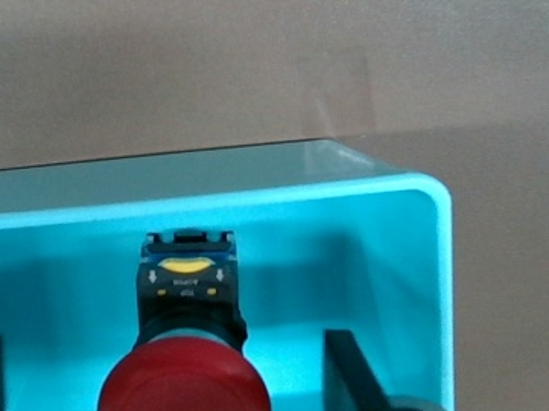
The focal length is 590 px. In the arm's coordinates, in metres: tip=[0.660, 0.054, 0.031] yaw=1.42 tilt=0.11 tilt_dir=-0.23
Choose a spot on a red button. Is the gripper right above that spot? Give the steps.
Red button: pixel (186, 410)
Spot straight below the gripper: (165, 349)
Gap right in the picture ≈ 0.008 m
Gap up in the picture ≈ 0.010 m (measured parallel to the ground, though from here the point appears below the landing spot)
Picture right, in the arm's axes = (cos(yaw), sin(yaw)) = (cos(1.42), sin(1.42)) = (0.150, 0.989)
Picture up, in the arm's axes = (-sin(yaw), cos(yaw)) = (-0.989, 0.150)
Move = gap right * picture right + gap up * picture up = 0.008 * (0.150, 0.989) + 0.010 * (-0.989, 0.150) = (-0.009, 0.009) m
New position = tip + move = (0.660, 0.054) + (-0.009, 0.009) = (0.651, 0.063) m
Distance to move = sqrt((-0.009)^2 + 0.009^2) = 0.013 m
Lined up (within 0.02 m)? 0.013 < 0.02, so yes
